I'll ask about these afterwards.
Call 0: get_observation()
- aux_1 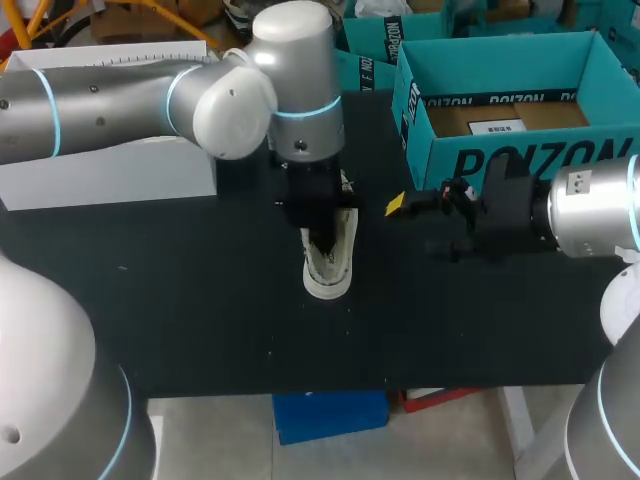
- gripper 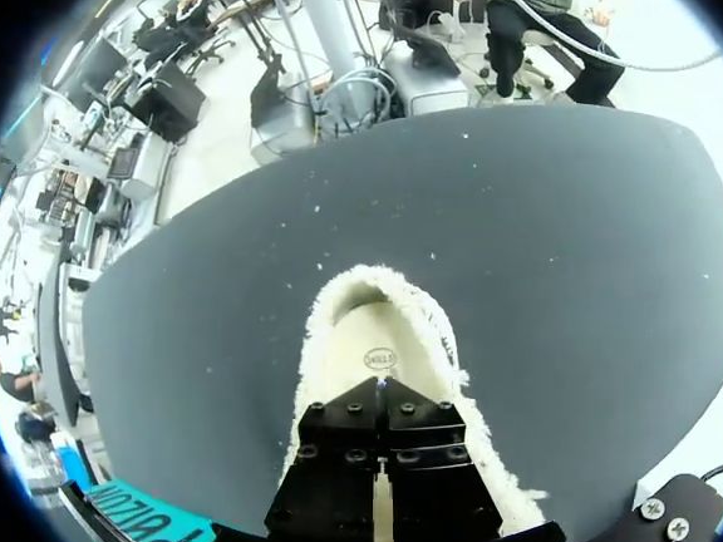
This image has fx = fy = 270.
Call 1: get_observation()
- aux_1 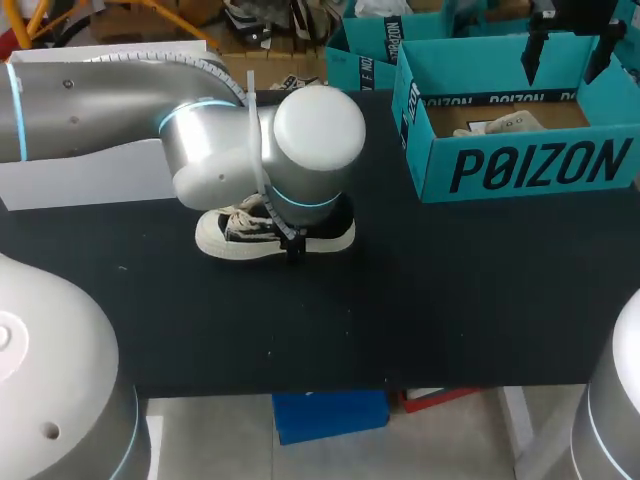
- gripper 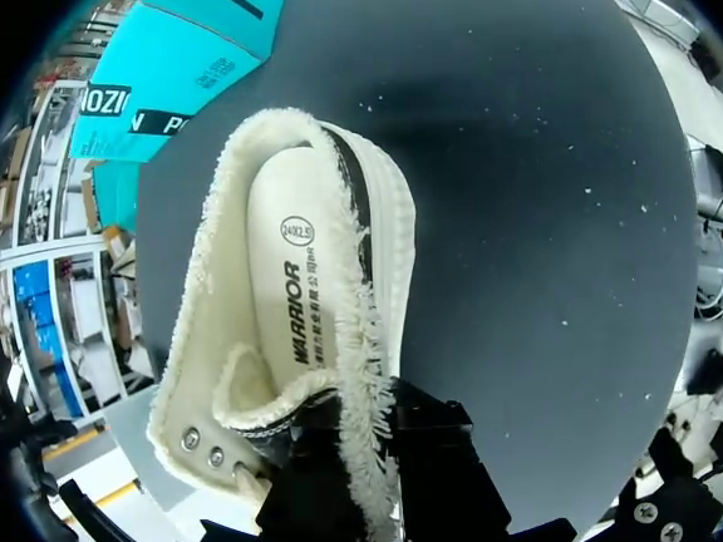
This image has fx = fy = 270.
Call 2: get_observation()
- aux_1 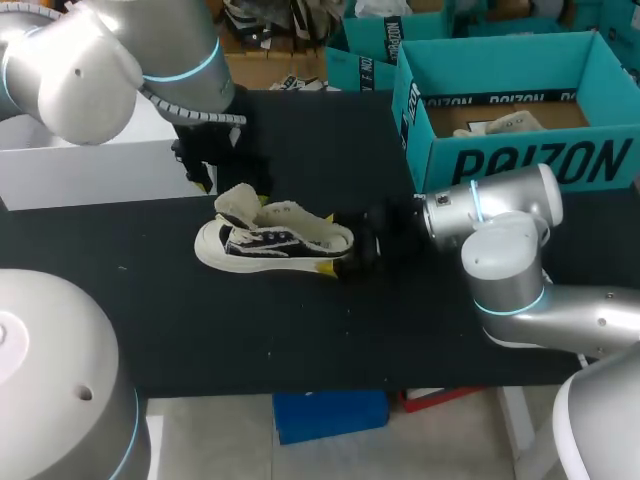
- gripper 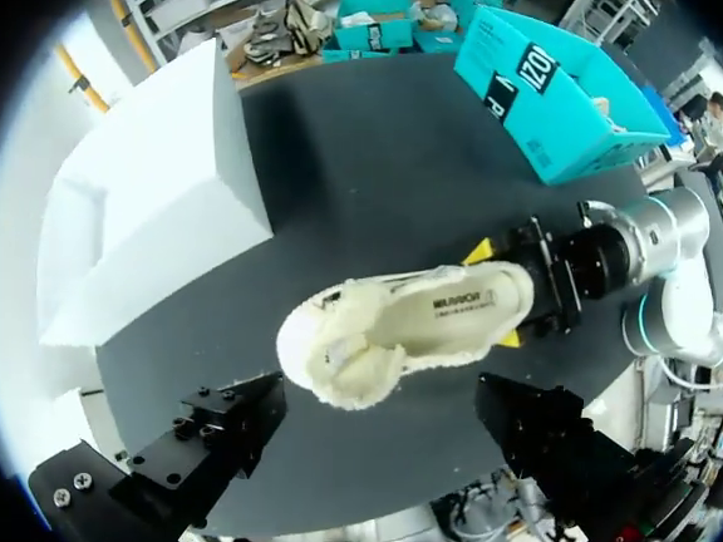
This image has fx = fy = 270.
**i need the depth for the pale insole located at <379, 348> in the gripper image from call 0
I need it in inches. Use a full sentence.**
The pale insole located at <379, 348> in the gripper image from call 0 lies at roughly 4.7 in from the camera.

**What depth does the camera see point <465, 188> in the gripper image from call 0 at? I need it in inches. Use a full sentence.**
The depth of point <465, 188> in the gripper image from call 0 is 6.5 in.

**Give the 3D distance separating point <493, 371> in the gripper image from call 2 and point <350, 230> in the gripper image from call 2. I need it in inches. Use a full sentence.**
The distance separating point <493, 371> in the gripper image from call 2 and point <350, 230> in the gripper image from call 2 is roughly 9.2 in.

